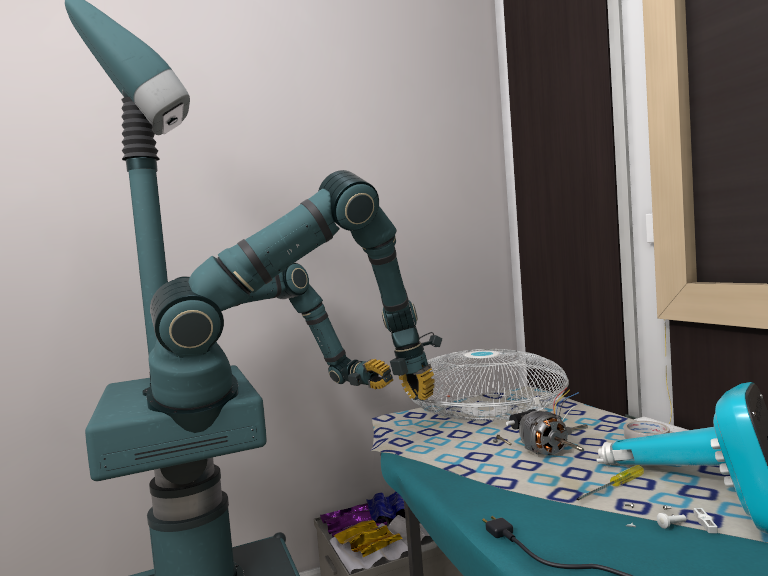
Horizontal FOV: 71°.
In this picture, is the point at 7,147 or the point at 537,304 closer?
the point at 7,147

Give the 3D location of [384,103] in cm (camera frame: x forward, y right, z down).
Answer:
(194.0, 0.2, -66.9)

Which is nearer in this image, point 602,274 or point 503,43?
point 602,274

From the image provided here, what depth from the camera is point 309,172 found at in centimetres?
184.2

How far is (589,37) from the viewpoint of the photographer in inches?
65.90

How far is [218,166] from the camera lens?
5.665 feet

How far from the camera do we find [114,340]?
162.6 cm

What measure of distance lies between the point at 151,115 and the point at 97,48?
14.9 centimetres

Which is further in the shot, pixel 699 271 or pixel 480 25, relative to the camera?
pixel 480 25

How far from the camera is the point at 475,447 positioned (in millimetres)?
1186

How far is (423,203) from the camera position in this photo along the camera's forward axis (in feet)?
6.600

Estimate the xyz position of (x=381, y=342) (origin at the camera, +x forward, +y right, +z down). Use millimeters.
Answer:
(1963, -9, 200)

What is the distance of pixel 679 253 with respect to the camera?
1413 mm

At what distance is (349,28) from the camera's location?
6.172 feet

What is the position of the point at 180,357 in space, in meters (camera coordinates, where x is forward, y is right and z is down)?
(0.936, -0.356, 0.122)

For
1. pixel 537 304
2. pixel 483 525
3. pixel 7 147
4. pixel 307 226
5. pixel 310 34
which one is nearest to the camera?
pixel 483 525

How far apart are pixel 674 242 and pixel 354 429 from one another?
47.13 inches

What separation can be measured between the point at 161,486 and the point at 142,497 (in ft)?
2.295

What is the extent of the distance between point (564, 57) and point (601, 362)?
1.020 metres

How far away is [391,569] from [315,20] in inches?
70.15

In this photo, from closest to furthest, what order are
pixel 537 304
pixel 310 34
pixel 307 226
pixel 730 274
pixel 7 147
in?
pixel 307 226
pixel 730 274
pixel 7 147
pixel 310 34
pixel 537 304

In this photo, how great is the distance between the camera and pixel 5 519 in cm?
153.2

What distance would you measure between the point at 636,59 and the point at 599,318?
0.788 metres
